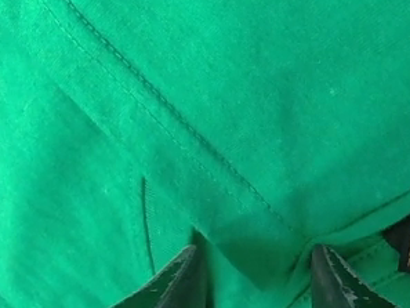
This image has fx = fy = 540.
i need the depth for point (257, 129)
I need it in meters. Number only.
0.138
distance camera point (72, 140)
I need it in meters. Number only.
0.170
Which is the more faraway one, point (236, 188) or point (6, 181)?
point (6, 181)
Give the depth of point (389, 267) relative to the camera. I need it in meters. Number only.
0.135
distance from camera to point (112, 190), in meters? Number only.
0.173
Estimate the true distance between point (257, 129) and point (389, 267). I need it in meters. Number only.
0.050
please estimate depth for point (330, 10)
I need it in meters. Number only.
0.117
